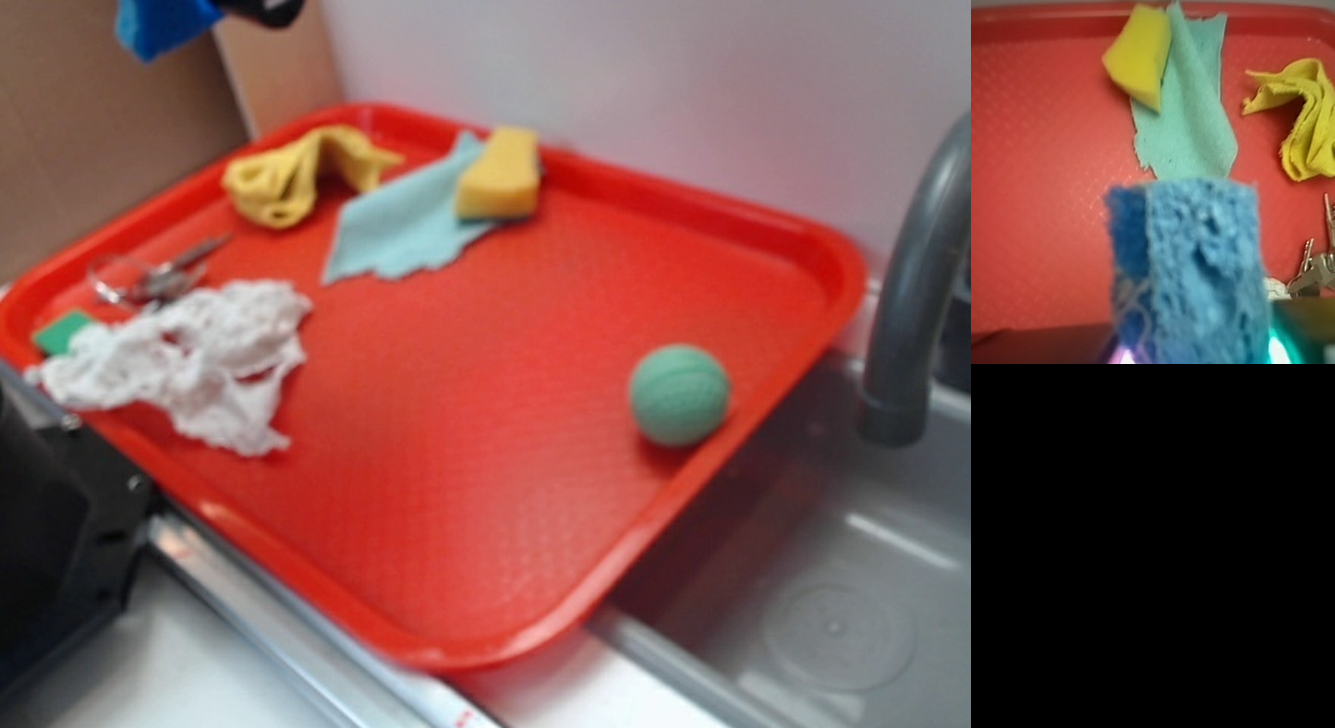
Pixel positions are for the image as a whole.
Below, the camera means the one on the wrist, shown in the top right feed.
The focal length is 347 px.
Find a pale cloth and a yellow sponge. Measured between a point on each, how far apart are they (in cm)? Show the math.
Pale cloth: pixel (1193, 106), depth ≈ 23.1 cm
Yellow sponge: pixel (1138, 64), depth ≈ 21.0 cm
Gap across the image ≈ 3.8 cm
Depth gap = 23.1 - 21.0 = 2.1 cm
Distance = sqrt(gap across the image^2 + depth gap^2) = sqrt(3.8^2 + 2.1^2) = 4.3 cm
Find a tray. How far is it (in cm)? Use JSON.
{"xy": [1011, 181], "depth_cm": 21.8}
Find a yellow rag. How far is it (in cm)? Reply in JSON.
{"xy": [1318, 124], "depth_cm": 23.7}
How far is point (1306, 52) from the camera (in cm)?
27.2
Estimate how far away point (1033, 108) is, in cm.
22.3
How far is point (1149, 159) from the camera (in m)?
0.236
